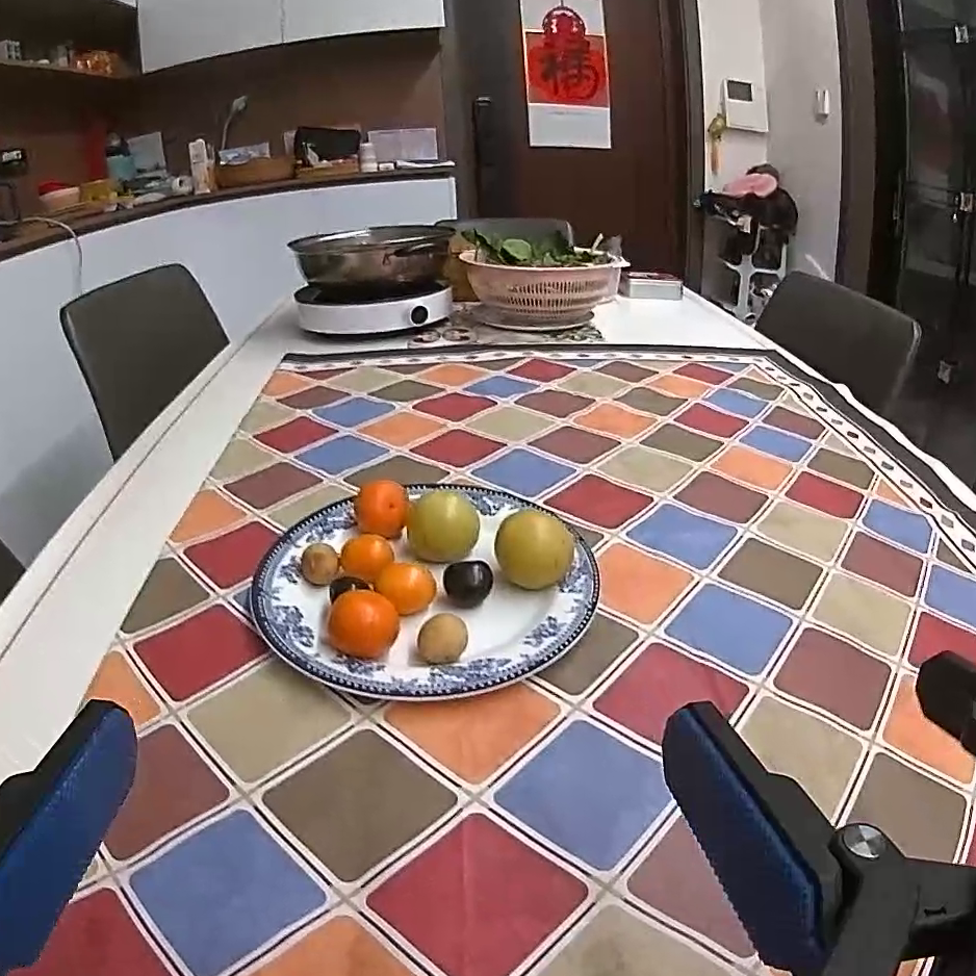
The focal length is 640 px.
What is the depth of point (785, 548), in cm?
41.0
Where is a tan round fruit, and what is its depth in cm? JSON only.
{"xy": [531, 543], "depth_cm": 37.8}
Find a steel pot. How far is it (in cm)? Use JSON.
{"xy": [381, 257], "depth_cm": 84.7}
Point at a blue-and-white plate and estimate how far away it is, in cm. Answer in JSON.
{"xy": [519, 633], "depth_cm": 35.7}
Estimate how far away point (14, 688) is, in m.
0.344
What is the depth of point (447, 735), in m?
0.306
